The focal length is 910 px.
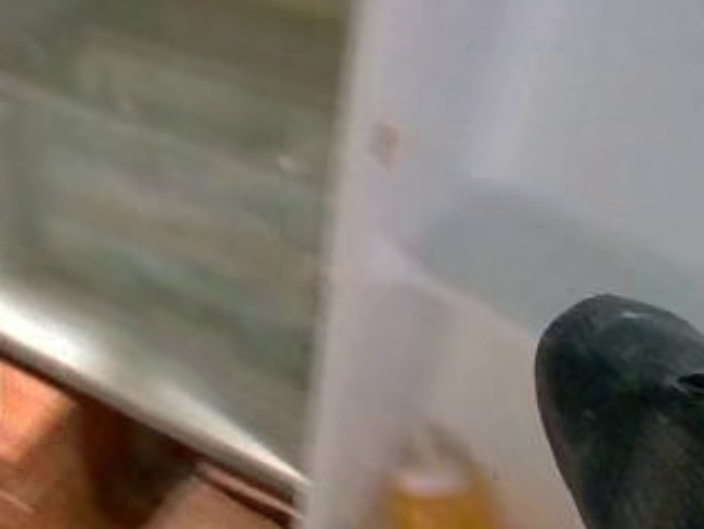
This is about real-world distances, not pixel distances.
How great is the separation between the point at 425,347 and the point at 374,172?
4.74 inches

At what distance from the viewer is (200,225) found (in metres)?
0.75

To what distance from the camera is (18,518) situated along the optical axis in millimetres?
841

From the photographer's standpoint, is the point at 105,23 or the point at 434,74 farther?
the point at 105,23

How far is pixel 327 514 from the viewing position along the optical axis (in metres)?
0.50

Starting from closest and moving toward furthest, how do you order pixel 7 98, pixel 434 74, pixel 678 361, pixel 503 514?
pixel 678 361 < pixel 434 74 < pixel 503 514 < pixel 7 98

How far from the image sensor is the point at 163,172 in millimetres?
729

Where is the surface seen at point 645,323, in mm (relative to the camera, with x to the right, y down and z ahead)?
(29, 6, 96)

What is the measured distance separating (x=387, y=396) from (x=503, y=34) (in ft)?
0.63

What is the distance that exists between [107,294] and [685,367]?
831mm

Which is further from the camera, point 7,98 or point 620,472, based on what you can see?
point 7,98

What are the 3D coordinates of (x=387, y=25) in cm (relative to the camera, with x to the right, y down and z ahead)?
(1.1, -7.9, 30.6)

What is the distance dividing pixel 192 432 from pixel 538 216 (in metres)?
0.49

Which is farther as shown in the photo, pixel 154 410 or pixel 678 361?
pixel 154 410

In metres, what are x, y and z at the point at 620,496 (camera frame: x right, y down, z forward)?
(0.025, 0.022, 0.087)

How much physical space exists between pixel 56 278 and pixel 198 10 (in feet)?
0.99

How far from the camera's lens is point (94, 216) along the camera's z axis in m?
0.82

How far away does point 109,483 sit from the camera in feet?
3.09

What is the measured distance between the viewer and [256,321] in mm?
800

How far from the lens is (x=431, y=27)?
0.32 meters

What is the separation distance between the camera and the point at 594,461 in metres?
0.09

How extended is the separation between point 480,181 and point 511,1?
76 mm

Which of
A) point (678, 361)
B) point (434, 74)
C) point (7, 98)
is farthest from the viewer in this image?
point (7, 98)
